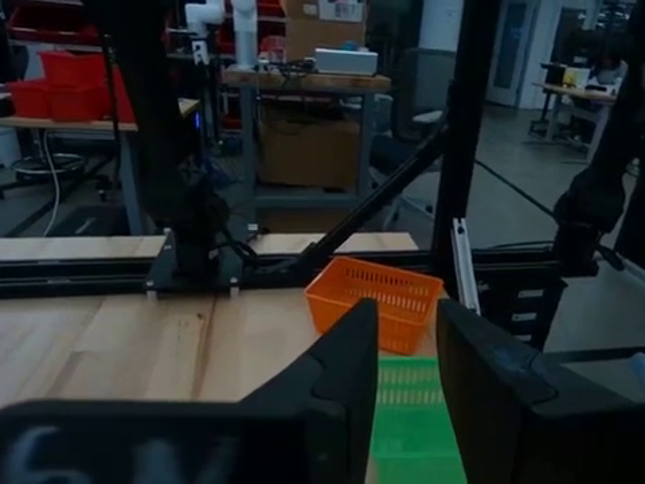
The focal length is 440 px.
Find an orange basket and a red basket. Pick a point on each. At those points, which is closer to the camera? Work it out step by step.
Orange basket: at (354, 280), depth ≈ 63.7 cm
Red basket: at (28, 92), depth ≈ 190.1 cm
Compare the depths: 63.7 < 190.1
Closer to the camera: orange basket
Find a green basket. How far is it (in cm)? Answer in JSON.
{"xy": [399, 418], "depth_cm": 44.7}
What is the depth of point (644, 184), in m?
2.859
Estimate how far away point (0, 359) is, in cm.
48.1
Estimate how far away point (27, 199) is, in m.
3.148
